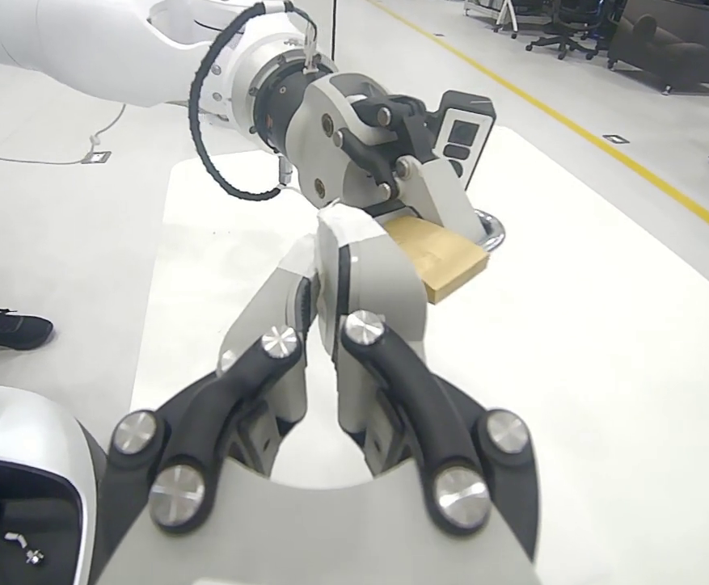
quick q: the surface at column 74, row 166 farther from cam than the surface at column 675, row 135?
no
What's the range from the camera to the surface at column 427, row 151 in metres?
approximately 0.17 m
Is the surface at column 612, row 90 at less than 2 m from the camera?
no
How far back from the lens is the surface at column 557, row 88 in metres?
approximately 2.97 m
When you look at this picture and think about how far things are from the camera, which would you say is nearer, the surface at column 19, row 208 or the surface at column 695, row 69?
the surface at column 19, row 208
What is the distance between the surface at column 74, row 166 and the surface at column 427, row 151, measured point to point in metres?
approximately 2.26 m
